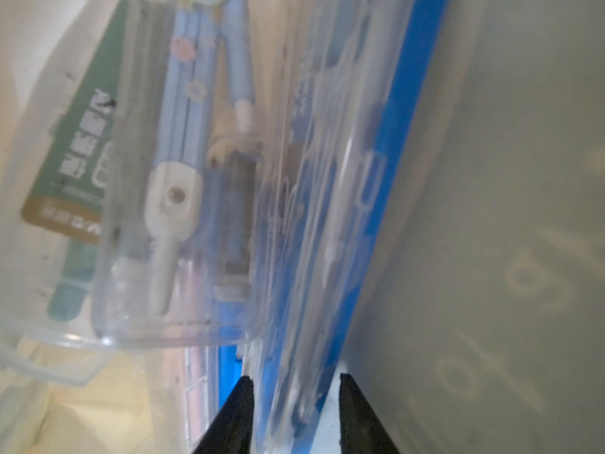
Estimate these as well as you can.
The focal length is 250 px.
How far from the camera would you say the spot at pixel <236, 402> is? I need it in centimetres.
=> Its depth is about 7.4cm.
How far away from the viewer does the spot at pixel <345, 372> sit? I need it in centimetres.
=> It's roughly 11.9cm from the lens.
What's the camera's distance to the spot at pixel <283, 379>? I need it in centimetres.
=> Depth: 10.2cm.
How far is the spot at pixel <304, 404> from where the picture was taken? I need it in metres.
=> I'd say 0.100m.
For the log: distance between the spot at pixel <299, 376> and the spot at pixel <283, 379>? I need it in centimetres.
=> ~0.8cm
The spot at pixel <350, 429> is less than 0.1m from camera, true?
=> yes
